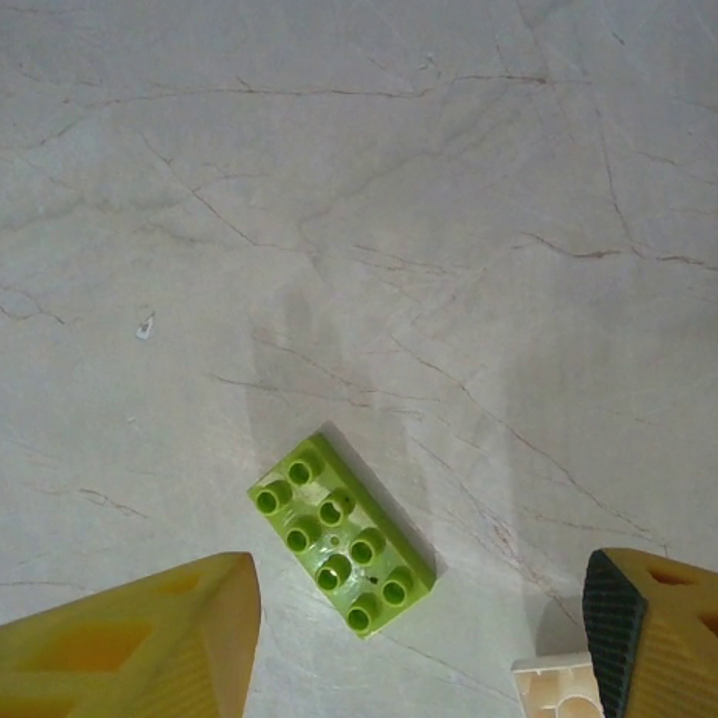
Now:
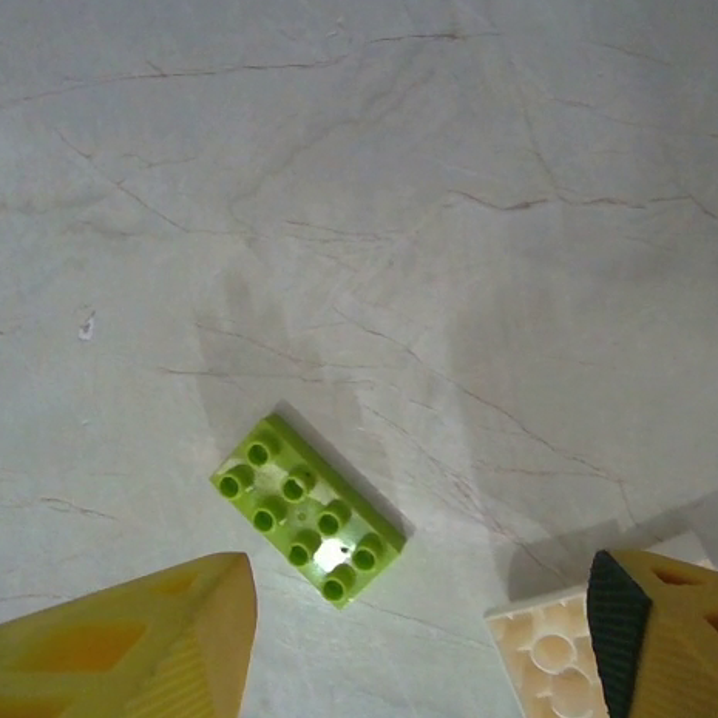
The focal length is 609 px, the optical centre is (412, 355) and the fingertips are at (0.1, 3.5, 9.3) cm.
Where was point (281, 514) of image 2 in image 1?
[314, 535]
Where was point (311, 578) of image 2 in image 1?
[337, 604]
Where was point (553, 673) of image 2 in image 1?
out of view
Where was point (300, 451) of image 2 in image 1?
[340, 475]
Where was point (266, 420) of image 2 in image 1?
[310, 439]
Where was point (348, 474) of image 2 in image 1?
[385, 504]
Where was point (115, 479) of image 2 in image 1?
[153, 479]
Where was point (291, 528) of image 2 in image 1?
[322, 551]
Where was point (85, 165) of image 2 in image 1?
[164, 170]
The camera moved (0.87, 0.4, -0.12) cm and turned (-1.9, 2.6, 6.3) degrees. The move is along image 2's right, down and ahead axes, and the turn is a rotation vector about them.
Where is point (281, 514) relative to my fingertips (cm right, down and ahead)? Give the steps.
In image 1: (314, 535)
Lens distortion: small
Without the rotation = (314, 535) rotated by (1.9, -2.6, -6.3) degrees = (306, 526)
Parallax in x = 306 - 281 = 25 px
Pixels from centre = 306 - 412 = -106 px
Depth = (focal length * move right - pixels from centre * move ahead) / parallax = (609 * 0.87 - (-106) * (-0.12)) / 25 = (529.83 - 12.72) / 25 = 517.11 / 25 = 20.7 cm
Right of the camera = (x - centre x) * depth / focal length = (281 - 412) * 20.7 / 609 = -4.5 cm
Down from the camera = (y - centre y) * depth / focal length = (514 - 355) * 20.7 / 609 = 5.4 cm
From the fingertips = (right, down, depth) - fingertips = (-4.5, 5.4, 20.7) - (0.1, 3.5, 9.3) = (-4.6, 1.9, 11.4) cm
Would the fingertips close on that exact spot? no
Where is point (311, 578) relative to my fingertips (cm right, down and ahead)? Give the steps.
In image 1: (337, 604)
Lens distortion: small
Without the rotation = (337, 604) rotated by (1.9, -2.6, -6.3) degrees = (337, 590)
Parallax in x = 337 - 311 = 26 px
Pixels from centre = 337 - 412 = -75 px
Depth = (focal length * move right - pixels from centre * move ahead) / parallax = (609 * 0.87 - (-75) * (-0.12)) / 26 = (529.83 - 9) / 26 = 520.83 / 26 = 20.0 cm
Right of the camera = (x - centre x) * depth / focal length = (311 - 412) * 20.0 / 609 = -3.3 cm
Down from the camera = (y - centre y) * depth / focal length = (578 - 355) * 20.0 / 609 = 7.3 cm
From the fingertips = (right, down, depth) - fingertips = (-3.3, 7.3, 20.0) - (0.1, 3.5, 9.3) = (-3.4, 3.8, 10.7) cm
Would the fingertips close on that exact spot? no
